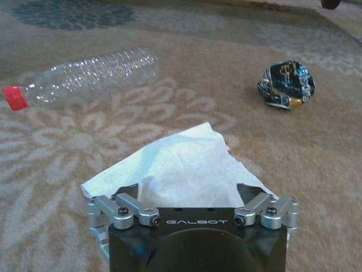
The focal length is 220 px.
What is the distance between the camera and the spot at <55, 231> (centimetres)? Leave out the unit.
20.2
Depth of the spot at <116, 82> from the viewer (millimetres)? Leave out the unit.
369
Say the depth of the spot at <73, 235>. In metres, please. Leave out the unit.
0.200
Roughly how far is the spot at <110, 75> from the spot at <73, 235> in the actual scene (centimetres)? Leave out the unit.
24.3
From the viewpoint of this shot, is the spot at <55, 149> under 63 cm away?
Yes
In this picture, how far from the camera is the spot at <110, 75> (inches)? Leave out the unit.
13.9
